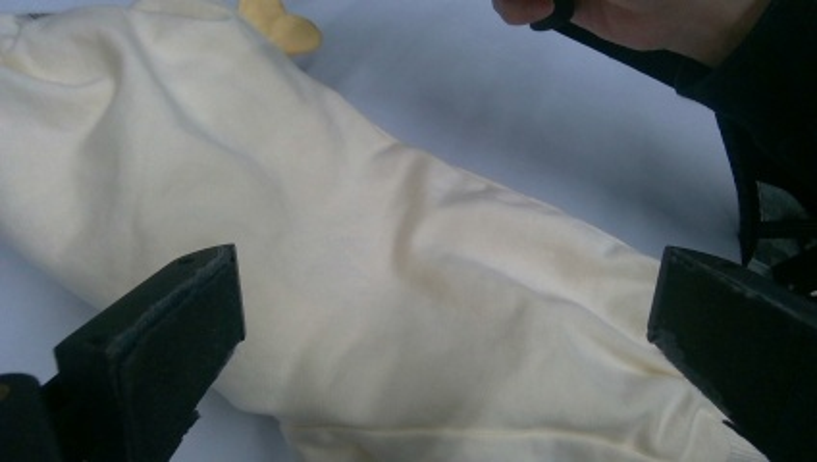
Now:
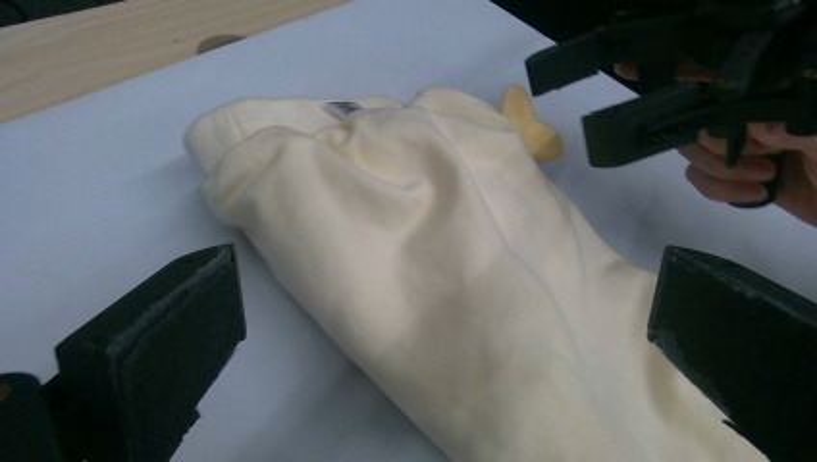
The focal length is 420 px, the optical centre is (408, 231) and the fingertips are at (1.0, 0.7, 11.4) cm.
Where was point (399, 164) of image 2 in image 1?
[75, 63]
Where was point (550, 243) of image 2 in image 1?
[279, 129]
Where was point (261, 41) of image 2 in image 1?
out of view
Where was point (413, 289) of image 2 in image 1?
[87, 185]
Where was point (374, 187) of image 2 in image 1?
[42, 91]
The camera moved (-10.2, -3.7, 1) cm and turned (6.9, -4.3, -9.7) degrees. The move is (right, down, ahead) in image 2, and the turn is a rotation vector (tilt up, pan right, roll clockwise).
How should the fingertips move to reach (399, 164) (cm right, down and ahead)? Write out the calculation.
In image 1: (75, 63)
Lens distortion: small
With the camera's turn undone = (75, 63) rotated by (-6.9, 4.3, 9.7) degrees = (162, 80)
Disparity in x = 162 − 399 = -237 px
Pixels from centre = 162 − 408 = -246 px
Depth = (focal length × move right − pixels from centre × move ahead) ÷ disparity = (420 × (-10.2) − (-246) × 1) ÷ (-237) = (-4284 − (-246)) ÷ (-237) = -4038 ÷ (-237) = 17.0 cm
Right of the camera = (x − centre x) × depth ÷ focal length = (399 − 408) × 17.0 ÷ 420 = -0.4 cm
Down from the camera = (y − centre y) × depth ÷ focal length = (164 − 231) × 17.0 ÷ 420 = -2.7 cm
Offset = (right, down, depth) − fingertips = (-0.4, -2.7, 17.0) − (1.0, 0.7, 11.4) = (-1.4, -3.4, 5.6) cm
Between the fingers? no
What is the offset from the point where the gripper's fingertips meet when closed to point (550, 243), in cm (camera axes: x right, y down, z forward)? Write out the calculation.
In image 1: (279, 129)
Lens distortion: small
With the camera's turn undone = (279, 129) rotated by (-6.9, 4.3, 9.7) degrees = (329, 166)
Disparity in x = 329 − 550 = -221 px
Pixels from centre = 329 − 408 = -79 px
Depth = (focal length × move right − pixels from centre × move ahead) ÷ disparity = (420 × (-10.2) − (-79) × 1) ÷ (-221) = (-4284 − (-79)) ÷ (-221) = -4205 ÷ (-221) = 19.0 cm
Right of the camera = (x − centre x) × depth ÷ focal length = (550 − 408) × 19.0 ÷ 420 = 6.4 cm
Down from the camera = (y − centre y) × depth ÷ focal length = (243 − 231) × 19.0 ÷ 420 = 0.5 cm
Offset = (right, down, depth) − fingertips = (6.4, 0.5, 19.0) − (1.0, 0.7, 11.4) = (5.4, -0.2, 7.6) cm
Between the fingers? no
